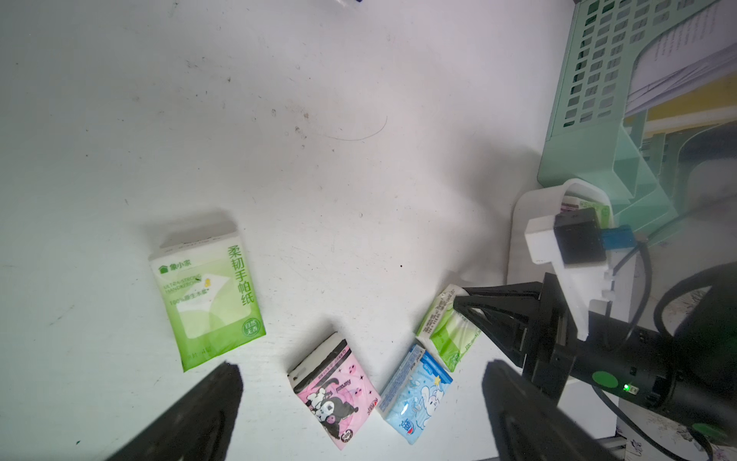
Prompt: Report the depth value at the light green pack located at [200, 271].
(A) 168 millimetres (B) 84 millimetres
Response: (A)

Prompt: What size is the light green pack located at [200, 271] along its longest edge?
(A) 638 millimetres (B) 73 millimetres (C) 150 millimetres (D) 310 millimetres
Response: (B)

